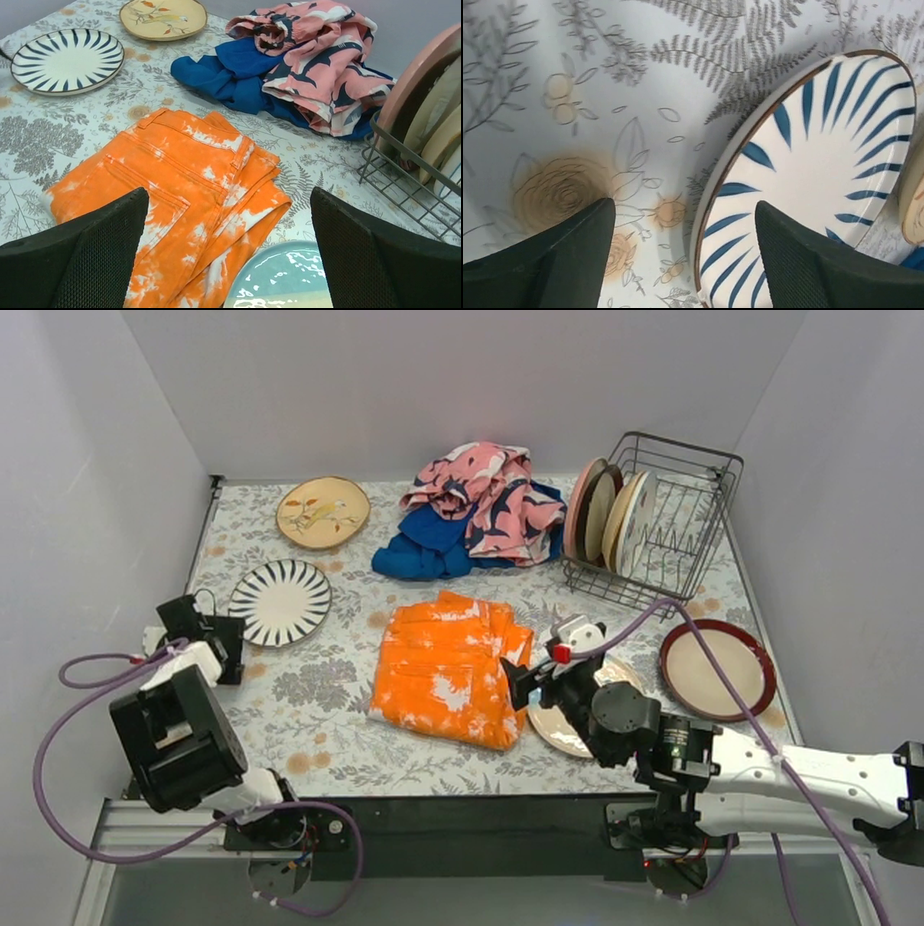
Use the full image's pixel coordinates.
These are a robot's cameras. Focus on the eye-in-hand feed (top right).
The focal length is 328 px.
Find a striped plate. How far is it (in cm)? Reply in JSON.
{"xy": [816, 175], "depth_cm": 22.7}
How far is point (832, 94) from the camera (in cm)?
18.9
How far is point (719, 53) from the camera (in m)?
0.148
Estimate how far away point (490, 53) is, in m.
0.103
